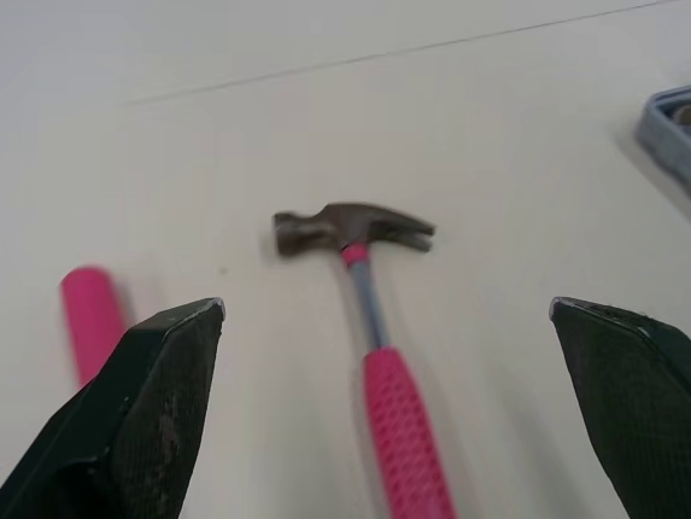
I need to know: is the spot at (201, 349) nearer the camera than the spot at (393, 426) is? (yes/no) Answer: Yes.
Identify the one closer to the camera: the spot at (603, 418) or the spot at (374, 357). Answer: The spot at (603, 418).
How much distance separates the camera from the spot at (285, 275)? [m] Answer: 0.222 m.
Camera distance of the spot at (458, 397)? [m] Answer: 0.186 m.
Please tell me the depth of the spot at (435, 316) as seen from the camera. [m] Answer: 0.208 m.
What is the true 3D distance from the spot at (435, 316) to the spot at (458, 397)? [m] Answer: 0.037 m.
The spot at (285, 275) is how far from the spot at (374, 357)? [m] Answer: 0.064 m.
